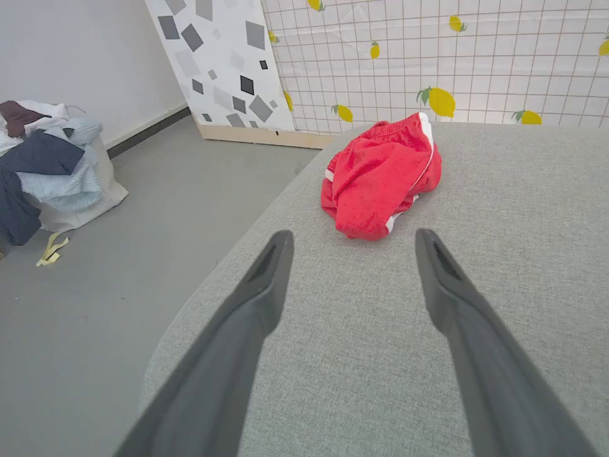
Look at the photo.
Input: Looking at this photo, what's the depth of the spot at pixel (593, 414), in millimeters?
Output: 162 millimeters.
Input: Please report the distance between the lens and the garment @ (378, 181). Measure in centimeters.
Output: 28.8 centimeters.
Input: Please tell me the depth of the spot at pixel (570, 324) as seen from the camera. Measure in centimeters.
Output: 19.6 centimeters.
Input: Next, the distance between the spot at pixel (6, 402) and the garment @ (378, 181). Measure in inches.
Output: 40.6 inches.
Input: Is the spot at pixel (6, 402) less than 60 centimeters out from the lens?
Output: Nope.
